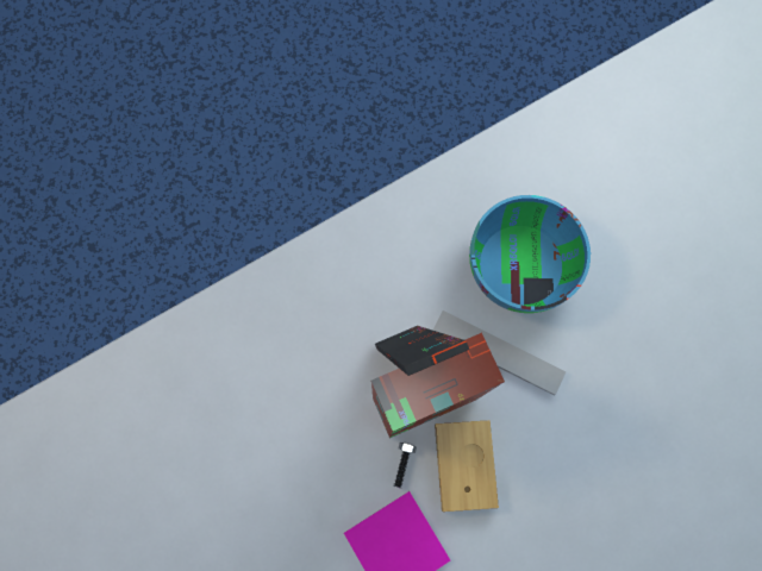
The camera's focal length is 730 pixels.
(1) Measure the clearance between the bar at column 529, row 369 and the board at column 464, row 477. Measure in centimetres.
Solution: 5.5 centimetres.
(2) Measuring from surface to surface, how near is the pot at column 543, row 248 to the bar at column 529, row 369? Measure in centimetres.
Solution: 3.1 centimetres.
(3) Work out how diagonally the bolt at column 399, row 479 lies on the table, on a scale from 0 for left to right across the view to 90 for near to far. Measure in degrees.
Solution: 75°.
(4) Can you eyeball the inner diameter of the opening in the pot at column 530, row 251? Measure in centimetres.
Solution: 11.4 centimetres.
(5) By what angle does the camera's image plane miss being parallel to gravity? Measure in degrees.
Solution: 76°.
